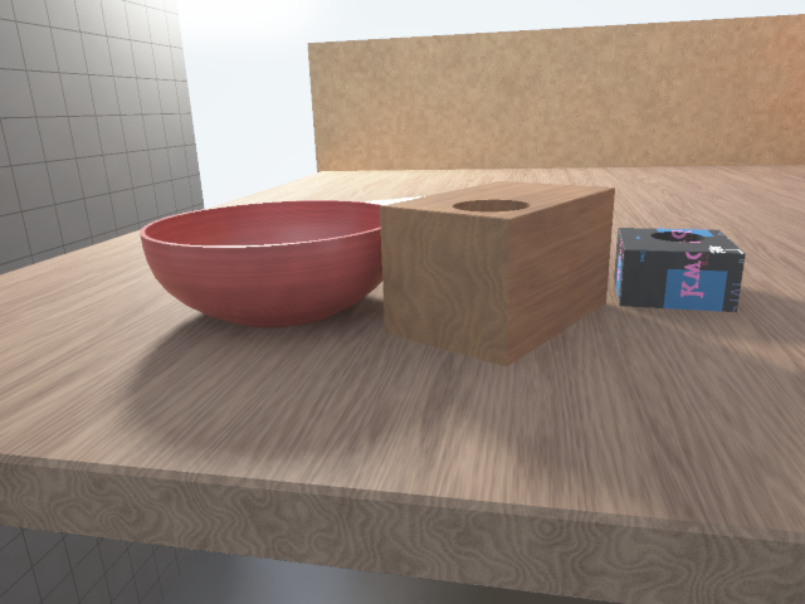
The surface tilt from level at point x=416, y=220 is 90 degrees.
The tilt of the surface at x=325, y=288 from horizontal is 63 degrees.
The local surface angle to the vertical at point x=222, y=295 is 26 degrees.
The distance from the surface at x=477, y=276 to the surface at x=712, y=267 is 14cm.
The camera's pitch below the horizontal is 18 degrees.
